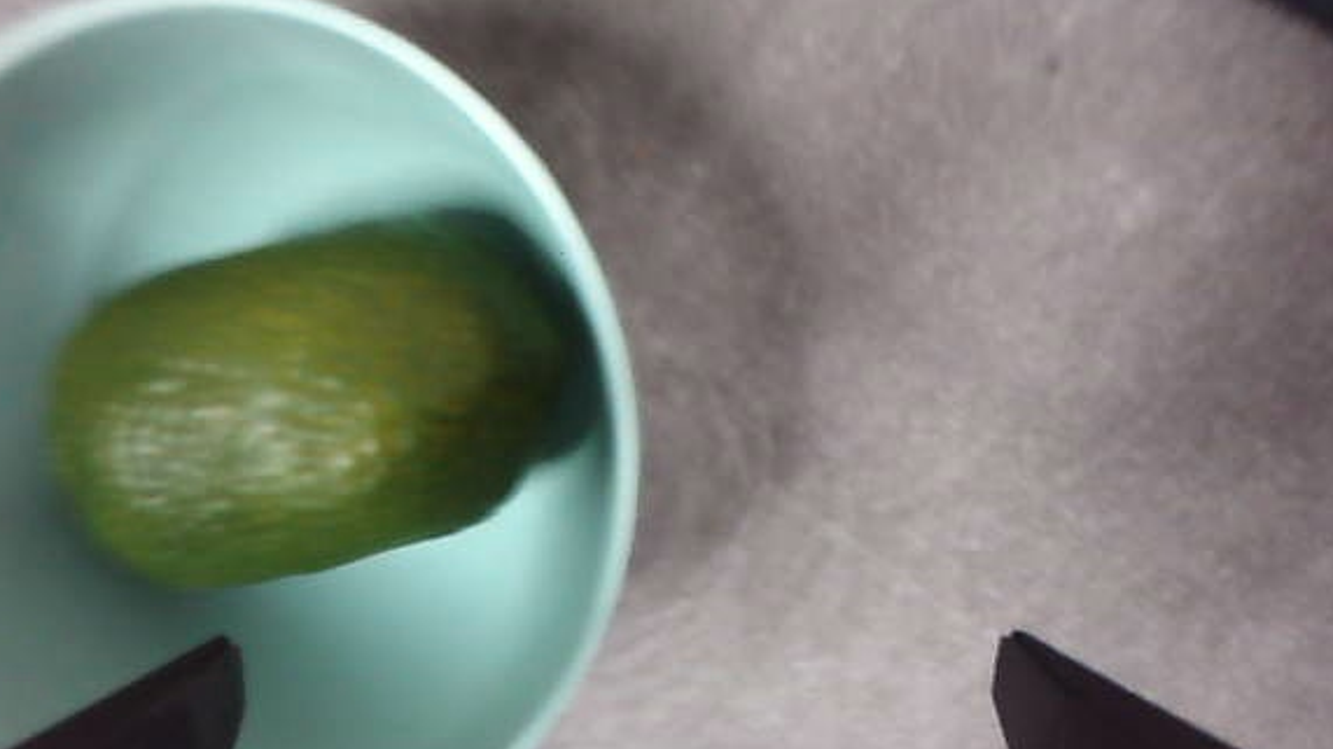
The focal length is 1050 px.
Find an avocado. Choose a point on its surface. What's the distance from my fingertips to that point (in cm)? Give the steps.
Where the fingertips would meet: at (625, 669), depth ≈ 12.3 cm
Avocado: at (306, 432), depth ≈ 14.0 cm
Ahead = object depth - fingertip depth = 14.0 - 12.3 = 1.7 cm
Right of the fingertips ≈ -4.2 cm
Down from the fingertips ≈ -2.7 cm
Distance = sqrt(ahead^2 + right^2 + down^2) = sqrt(1.7^2 + (-4.2)^2 + (-2.7)^2) = 5.3 cm
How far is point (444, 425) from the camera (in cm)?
14.5
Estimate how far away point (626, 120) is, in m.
0.18
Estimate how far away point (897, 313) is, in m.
0.17
